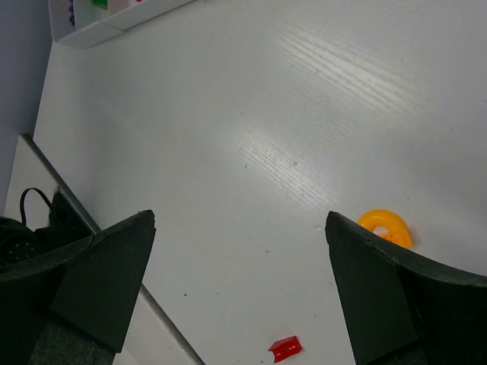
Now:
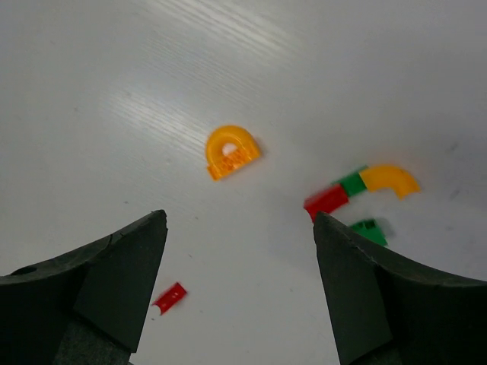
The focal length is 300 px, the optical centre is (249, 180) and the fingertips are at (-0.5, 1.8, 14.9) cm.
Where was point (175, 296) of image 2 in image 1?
[291, 349]
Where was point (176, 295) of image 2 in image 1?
[293, 348]
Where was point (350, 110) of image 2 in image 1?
out of view
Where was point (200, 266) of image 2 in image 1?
[322, 329]
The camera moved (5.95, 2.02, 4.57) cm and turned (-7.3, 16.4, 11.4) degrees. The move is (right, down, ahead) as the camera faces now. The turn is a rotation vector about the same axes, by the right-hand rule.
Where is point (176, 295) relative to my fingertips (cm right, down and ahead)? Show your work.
Match in image 1: (293, 348)
Lens distortion: small
With the camera's turn undone = (293, 348) rotated by (7.3, -16.4, -11.4) degrees = (234, 296)
Parallax in x = 234 − 176 = 58 px
Pixels from centre = 234 − 249 = -15 px
Depth = (focal length × move right − pixels from centre × move ahead) ÷ parallax = (300 × 5.95 − (-15) × 4.57) ÷ 58 = (1785 − (-68.55)) ÷ 58 = 1853.55 ÷ 58 = 32.0 cm
Right of the camera = (x − centre x) × depth ÷ focal length = (176 − 249) × 32.0 ÷ 300 = -7.8 cm
Down from the camera = (y − centre y) × depth ÷ focal length = (295 − 180) × 32.0 ÷ 300 = 12.3 cm
Offset = (right, down, depth) − fingertips = (-7.8, 12.3, 32.0) − (-0.5, 1.8, 14.9) = (-7.3, 10.5, 17.1) cm
Between the fingers? no
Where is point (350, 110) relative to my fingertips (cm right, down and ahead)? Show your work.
Match in image 1: out of view, so can't triangulate
Depth by eye ≈ 22.7 cm
Right of the camera = (x − centre x) × depth ÷ focal length = (350 − 249) × 22.7 ÷ 300 = 7.6 cm
Down from the camera = (y − centre y) × depth ÷ focal length = (110 − 180) × 22.7 ÷ 300 = -5.3 cm
Offset = (right, down, depth) − fingertips = (7.6, -5.3, 22.7) − (-0.5, 1.8, 14.9) = (8.1, -7.1, 7.8) cm
Between the fingers? no
